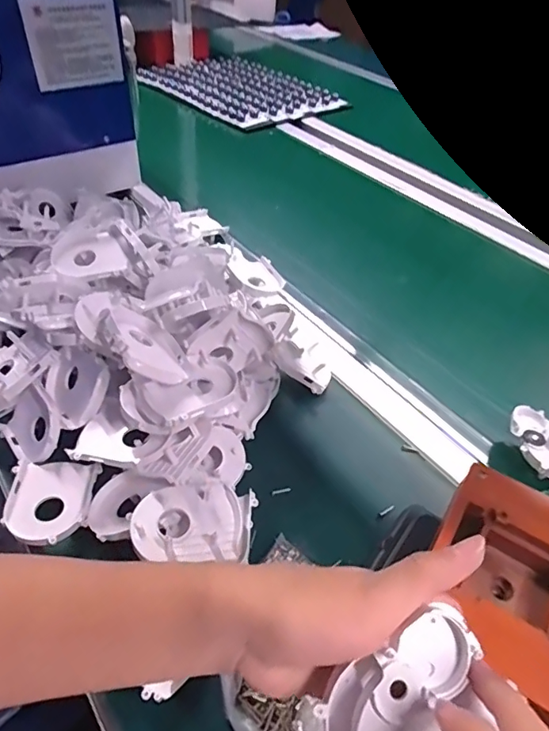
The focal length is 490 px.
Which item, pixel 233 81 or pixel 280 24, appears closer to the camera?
pixel 233 81

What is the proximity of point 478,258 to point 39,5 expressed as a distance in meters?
1.126

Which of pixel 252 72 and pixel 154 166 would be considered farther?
pixel 154 166

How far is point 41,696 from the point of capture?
0.779 ft

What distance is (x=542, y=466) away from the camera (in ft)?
1.498

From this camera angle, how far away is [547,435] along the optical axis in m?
0.473

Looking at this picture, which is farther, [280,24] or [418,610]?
[280,24]

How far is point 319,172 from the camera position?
123.1 cm

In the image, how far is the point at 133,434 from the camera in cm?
42.2

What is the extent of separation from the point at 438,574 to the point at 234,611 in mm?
85

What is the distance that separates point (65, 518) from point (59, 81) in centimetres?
55.9

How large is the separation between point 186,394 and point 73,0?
0.523m

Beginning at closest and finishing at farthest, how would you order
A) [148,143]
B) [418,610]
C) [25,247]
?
[418,610] < [25,247] < [148,143]

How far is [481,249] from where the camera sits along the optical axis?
4.383 feet

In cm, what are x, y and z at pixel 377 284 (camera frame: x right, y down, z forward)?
(29.8, -23.3, 144.5)

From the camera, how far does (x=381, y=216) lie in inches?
51.87

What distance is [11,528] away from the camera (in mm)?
379

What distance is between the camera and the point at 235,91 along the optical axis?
114.5 cm

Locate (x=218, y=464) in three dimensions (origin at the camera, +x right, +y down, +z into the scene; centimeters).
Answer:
(-5.1, 9.0, 43.7)

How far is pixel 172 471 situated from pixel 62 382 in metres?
0.150

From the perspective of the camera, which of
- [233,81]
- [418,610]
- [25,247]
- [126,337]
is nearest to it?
[418,610]

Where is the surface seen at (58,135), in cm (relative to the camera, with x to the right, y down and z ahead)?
(-36.6, -38.9, 83.5)

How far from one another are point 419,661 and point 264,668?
66 mm
